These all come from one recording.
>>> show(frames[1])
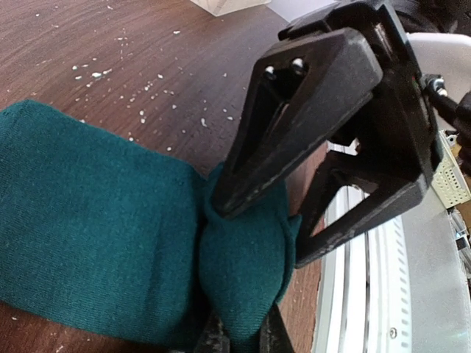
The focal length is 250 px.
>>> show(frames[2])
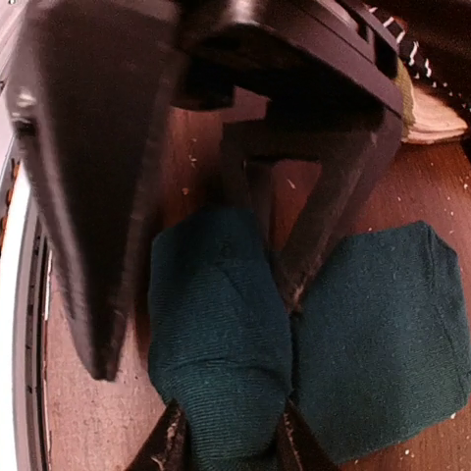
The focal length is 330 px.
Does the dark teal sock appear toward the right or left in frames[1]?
Left.
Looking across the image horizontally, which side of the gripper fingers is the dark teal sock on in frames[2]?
Right.
